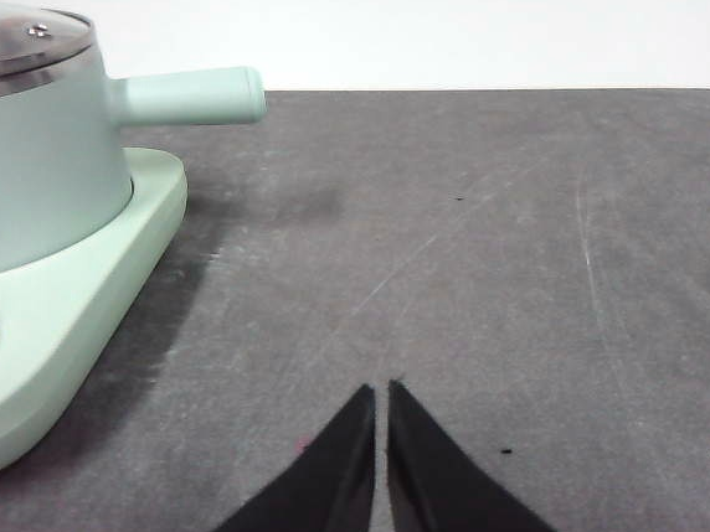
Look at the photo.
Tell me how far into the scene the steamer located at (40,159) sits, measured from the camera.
Around 26.7 cm
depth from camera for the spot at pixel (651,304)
Around 33.0 cm
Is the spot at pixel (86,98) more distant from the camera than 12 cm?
Yes
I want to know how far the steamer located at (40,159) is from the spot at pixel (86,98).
Around 4.0 cm
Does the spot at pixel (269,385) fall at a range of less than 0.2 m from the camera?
No
